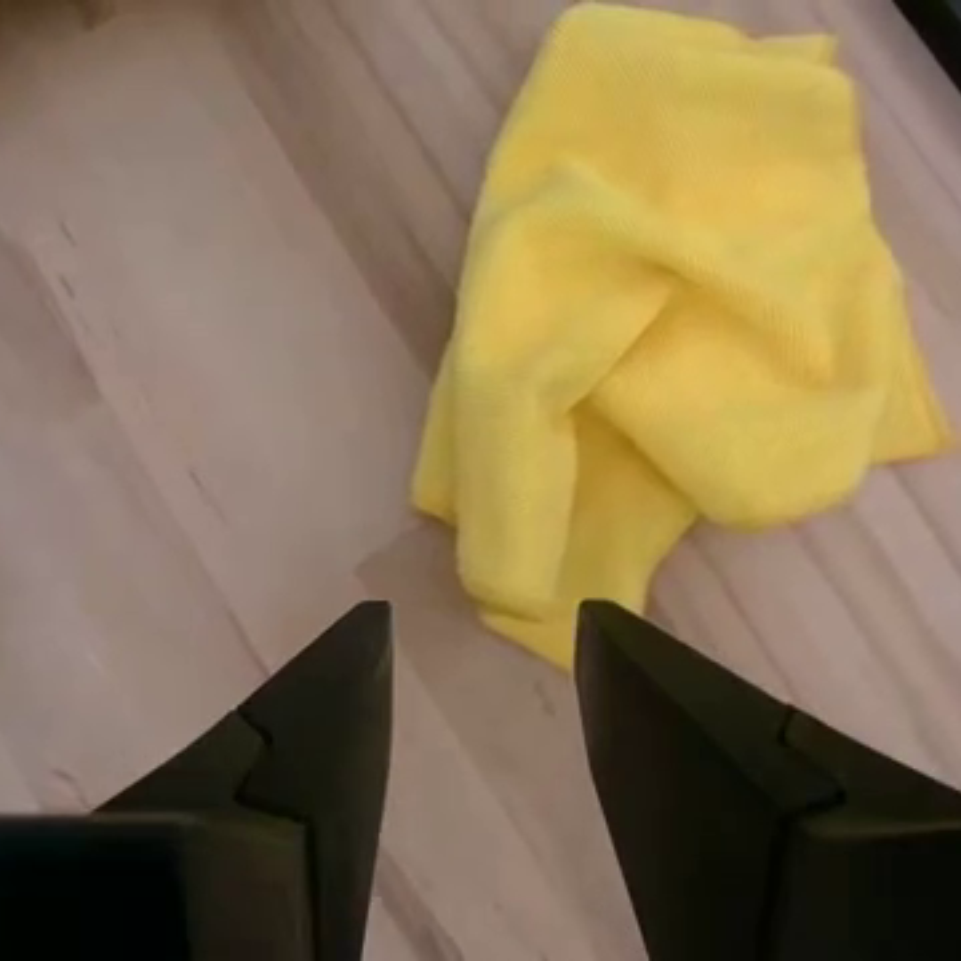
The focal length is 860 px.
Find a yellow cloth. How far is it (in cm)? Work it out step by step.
Location: (690, 318)
Edge pixels: (519, 91), (770, 525)
Apparent size = sqrt((770 - 519)^2 + (525 - 91)^2) = 501 px
Actual size ≈ 18.9 cm
Distance from the camera = focal length * actual size / apparent size = 860 * 18.9 / 501 = 32.4 cm
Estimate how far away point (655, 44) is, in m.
0.326
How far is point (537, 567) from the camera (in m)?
0.279
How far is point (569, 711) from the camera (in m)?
0.326
